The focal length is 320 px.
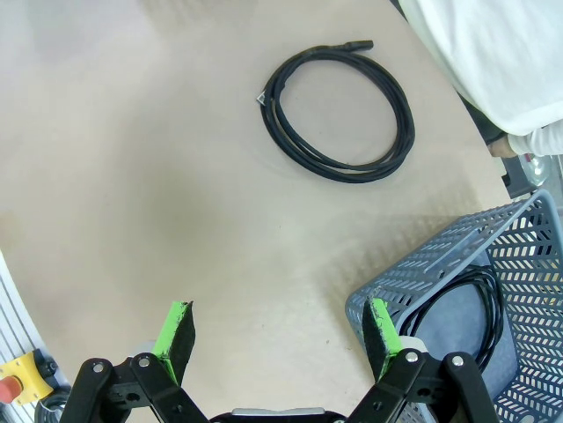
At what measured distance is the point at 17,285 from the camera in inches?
10.29

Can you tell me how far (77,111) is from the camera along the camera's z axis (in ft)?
0.942

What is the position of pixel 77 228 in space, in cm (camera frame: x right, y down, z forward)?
(-21.0, 0.9, 28.1)

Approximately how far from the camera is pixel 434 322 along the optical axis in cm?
33.2

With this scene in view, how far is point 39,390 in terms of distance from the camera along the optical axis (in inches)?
12.93

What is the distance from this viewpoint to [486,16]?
0.884 feet

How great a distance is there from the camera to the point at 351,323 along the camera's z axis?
318 millimetres

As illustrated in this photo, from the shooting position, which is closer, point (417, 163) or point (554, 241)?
point (554, 241)

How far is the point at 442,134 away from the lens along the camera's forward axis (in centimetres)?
35.5

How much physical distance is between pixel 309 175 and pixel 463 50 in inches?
10.38

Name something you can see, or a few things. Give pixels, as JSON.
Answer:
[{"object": "cable", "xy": [342, 114]}]

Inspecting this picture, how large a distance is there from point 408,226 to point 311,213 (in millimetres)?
114

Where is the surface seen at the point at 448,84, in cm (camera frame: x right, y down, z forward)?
(22.7, -18.4, 36.5)

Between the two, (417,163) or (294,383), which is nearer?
(294,383)

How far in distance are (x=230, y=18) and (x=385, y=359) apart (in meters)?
0.377

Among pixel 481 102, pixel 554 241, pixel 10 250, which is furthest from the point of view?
pixel 481 102

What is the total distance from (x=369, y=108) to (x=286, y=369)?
300 mm

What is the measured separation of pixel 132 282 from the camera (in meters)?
0.287
